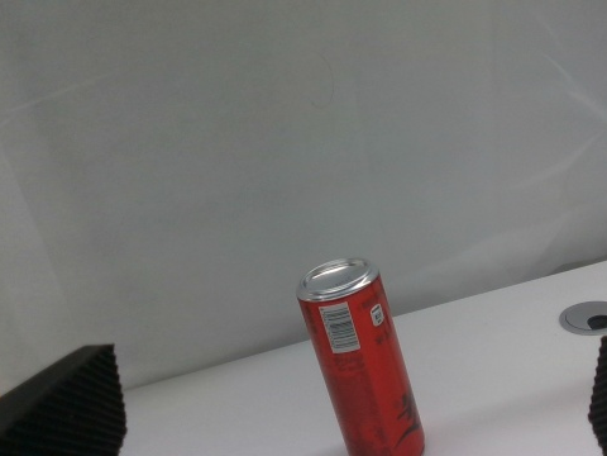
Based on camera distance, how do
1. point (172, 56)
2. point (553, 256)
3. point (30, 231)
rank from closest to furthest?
point (172, 56) → point (30, 231) → point (553, 256)

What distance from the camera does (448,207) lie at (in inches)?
23.39

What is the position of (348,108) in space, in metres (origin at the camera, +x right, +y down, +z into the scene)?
(0.044, -0.117, 0.558)

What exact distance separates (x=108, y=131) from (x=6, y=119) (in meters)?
0.089

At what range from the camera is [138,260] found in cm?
58.7

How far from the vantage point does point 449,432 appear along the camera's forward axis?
0.401 meters

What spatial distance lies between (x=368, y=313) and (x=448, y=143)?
29.4 cm

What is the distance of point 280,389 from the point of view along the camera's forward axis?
0.528 m

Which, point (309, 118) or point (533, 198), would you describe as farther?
point (533, 198)

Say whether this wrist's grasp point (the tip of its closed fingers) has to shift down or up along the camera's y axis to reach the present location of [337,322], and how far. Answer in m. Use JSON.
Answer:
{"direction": "down", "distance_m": 0.023}

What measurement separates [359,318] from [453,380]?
166 mm

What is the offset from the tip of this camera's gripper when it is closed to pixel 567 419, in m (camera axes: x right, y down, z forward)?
(0.165, 0.097, 0.261)

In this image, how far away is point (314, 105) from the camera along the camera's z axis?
1.820 ft

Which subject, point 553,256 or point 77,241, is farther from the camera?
point 553,256

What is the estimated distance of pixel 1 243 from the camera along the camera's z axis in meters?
0.573

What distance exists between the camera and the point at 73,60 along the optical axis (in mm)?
531

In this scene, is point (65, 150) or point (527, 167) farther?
point (527, 167)

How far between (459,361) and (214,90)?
332 mm

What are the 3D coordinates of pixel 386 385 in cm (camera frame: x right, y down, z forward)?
(5.1, 9.8, 35.3)

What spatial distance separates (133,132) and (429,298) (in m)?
0.349

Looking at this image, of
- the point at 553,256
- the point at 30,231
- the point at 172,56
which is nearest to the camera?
the point at 172,56

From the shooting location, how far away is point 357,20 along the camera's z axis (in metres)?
0.535

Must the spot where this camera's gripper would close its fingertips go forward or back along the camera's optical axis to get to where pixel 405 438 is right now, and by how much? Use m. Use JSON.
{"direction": "forward", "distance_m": 0.249}

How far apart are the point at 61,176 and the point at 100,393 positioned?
49.3cm

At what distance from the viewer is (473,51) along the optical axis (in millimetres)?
552

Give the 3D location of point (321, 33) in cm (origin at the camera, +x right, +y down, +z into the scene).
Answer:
(1.7, -18.2, 53.7)

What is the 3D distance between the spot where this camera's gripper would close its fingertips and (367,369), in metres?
0.235
